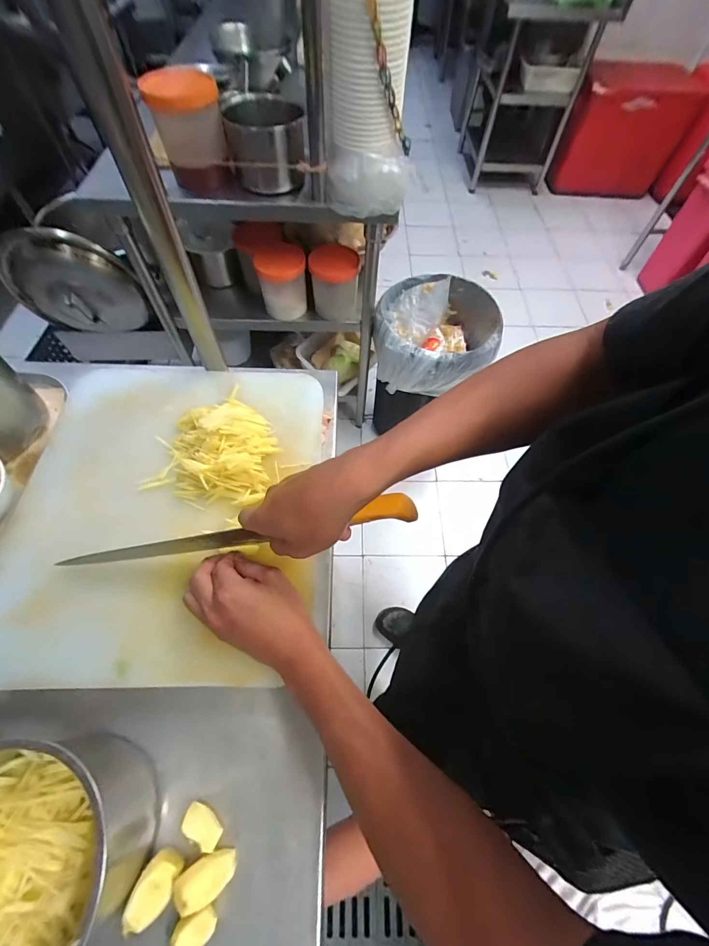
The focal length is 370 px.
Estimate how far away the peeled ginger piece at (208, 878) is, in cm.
28.9
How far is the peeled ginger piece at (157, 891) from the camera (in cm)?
28.9
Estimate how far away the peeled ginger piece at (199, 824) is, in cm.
31.1
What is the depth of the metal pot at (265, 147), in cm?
79.7
